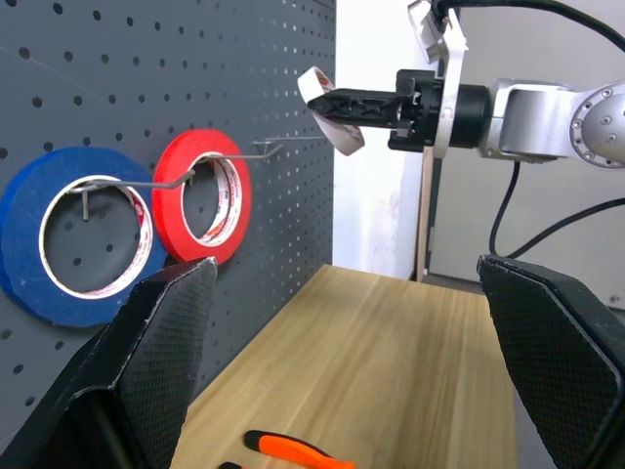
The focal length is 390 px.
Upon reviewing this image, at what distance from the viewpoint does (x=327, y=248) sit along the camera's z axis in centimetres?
66.0

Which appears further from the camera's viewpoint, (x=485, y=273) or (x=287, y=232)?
(x=287, y=232)

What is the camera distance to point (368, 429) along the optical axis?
1.127 ft

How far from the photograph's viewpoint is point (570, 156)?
261 mm

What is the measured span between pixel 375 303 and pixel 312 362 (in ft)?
0.505

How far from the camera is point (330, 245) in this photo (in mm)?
662

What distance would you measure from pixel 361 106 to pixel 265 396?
288 mm

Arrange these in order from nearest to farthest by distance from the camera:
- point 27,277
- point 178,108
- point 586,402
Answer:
point 586,402, point 27,277, point 178,108

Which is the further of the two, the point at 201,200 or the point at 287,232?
the point at 287,232

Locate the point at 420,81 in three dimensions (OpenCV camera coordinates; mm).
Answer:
(81, -113, 276)

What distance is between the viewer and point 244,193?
361 mm

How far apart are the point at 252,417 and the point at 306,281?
263 mm

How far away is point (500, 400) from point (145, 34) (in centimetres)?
44.6

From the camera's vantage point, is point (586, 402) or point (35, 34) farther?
point (35, 34)

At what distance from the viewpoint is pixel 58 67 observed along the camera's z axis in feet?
0.706

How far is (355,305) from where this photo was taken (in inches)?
21.13

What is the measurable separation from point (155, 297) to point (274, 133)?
0.395 metres

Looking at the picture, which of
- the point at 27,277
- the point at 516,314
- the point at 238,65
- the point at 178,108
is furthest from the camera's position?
the point at 238,65

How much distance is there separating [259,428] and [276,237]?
23.0 centimetres

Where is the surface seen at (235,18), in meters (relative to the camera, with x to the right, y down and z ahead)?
(-0.068, -0.202, 0.350)

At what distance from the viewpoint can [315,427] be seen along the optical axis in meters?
0.345

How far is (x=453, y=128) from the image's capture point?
28.3 cm

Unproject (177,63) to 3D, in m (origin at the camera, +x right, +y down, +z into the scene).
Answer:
(-0.103, -0.135, 0.295)
